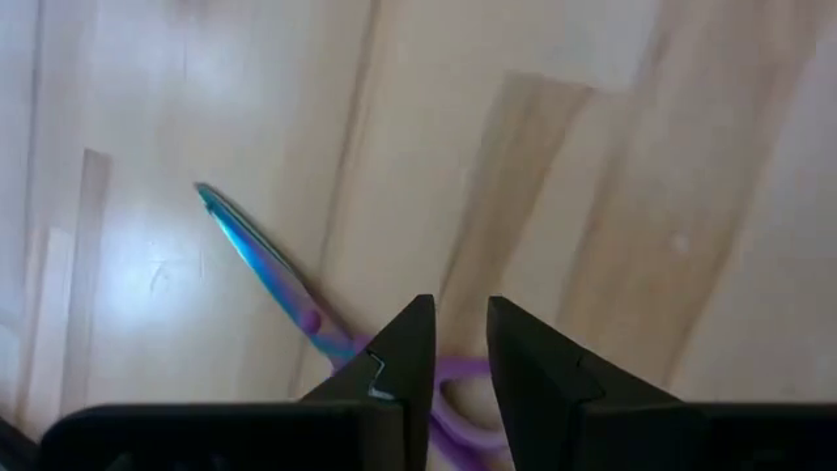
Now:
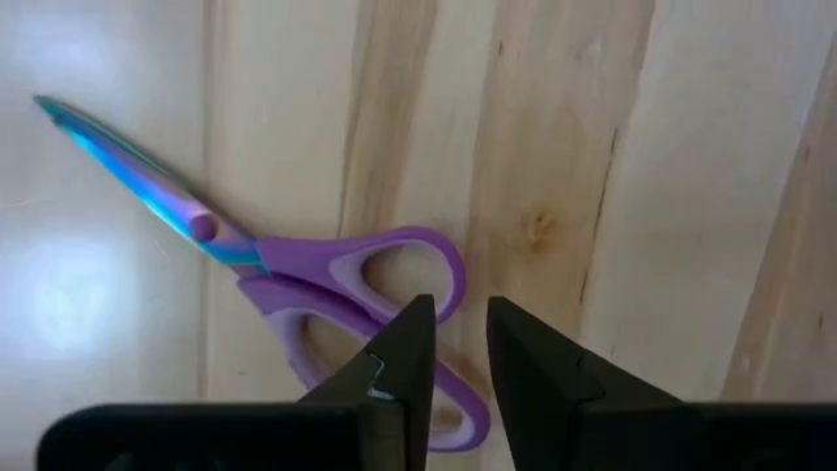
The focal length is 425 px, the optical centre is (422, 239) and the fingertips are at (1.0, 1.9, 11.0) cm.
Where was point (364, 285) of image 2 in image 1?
[444, 404]
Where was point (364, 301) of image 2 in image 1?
[443, 421]
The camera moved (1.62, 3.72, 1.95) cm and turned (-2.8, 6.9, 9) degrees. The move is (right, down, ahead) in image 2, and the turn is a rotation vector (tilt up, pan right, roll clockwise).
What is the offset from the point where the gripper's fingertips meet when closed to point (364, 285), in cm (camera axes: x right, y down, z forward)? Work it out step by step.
In image 1: (444, 404)
Lens distortion: small
Without the rotation = (444, 404) rotated by (2.8, -6.9, -9) degrees = (416, 379)
Shift in y = 379 - 285 = 94 px
Pixels from centre = 379 - 239 = 140 px
Depth = (focal length * move down - pixels from centre * move ahead) / shift = (425 * 3.72 - 140 * 1.95) / 94 = (1581 - 273) / 94 = 1308 / 94 = 13.9 cm
Right of the camera = (x - centre x) * depth / focal length = (364 - 422) * 13.9 / 425 = -1.9 cm
Down from the camera = (y - centre y) * depth / focal length = (285 - 239) * 13.9 / 425 = 1.5 cm
Offset = (right, down, depth) - fingertips = (-1.9, 1.5, 13.9) - (1.0, 1.9, 11.0) = (-2.9, -0.4, 2.9) cm
Would closing now pinch that exact spot? no
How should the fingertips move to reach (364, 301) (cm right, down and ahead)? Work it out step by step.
In image 1: (443, 421)
Lens distortion: small
Without the rotation = (443, 421) rotated by (2.8, -6.9, -9) degrees = (418, 395)
Shift in y = 395 - 301 = 94 px
Pixels from centre = 395 - 239 = 156 px
Depth = (focal length * move down - pixels from centre * move ahead) / shift = (425 * 3.72 - 156 * 1.95) / 94 = (1581 - 304.2) / 94 = 1276.8 / 94 = 13.6 cm
Right of the camera = (x - centre x) * depth / focal length = (364 - 422) * 13.6 / 425 = -1.9 cm
Down from the camera = (y - centre y) * depth / focal length = (301 - 239) * 13.6 / 425 = 2.0 cm
Offset = (right, down, depth) - fingertips = (-1.9, 2.0, 13.6) - (1.0, 1.9, 11.0) = (-2.9, 0.1, 2.6) cm
Would closing now pinch that exact spot? no
